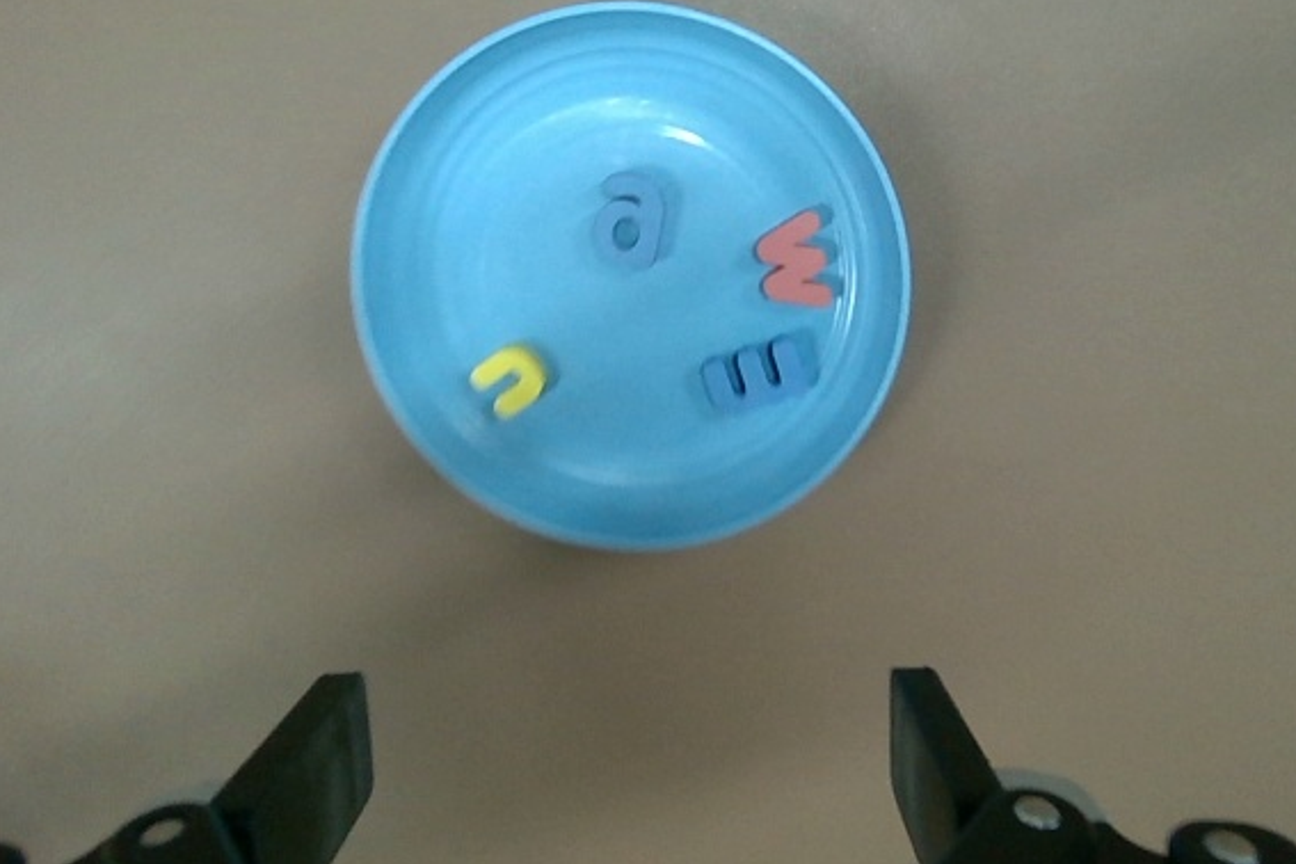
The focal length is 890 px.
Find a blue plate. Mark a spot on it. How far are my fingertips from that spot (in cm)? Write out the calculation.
Where the fingertips would meet: pixel (632, 682), depth ≈ 16.4 cm
Blue plate: pixel (632, 373), depth ≈ 34.1 cm
Forward = object depth - fingertip depth = 34.1 - 16.4 = 17.7 cm
Right of the fingertips ≈ -1.2 cm
Down from the fingertips ≈ -5.5 cm
Distance = √(forward² + right² + down²) = √(17.7² + (-1.2)² + (-5.5)²) = 18.6 cm
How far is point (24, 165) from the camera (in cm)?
33.0
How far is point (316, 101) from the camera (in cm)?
32.0
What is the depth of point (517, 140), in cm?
31.5
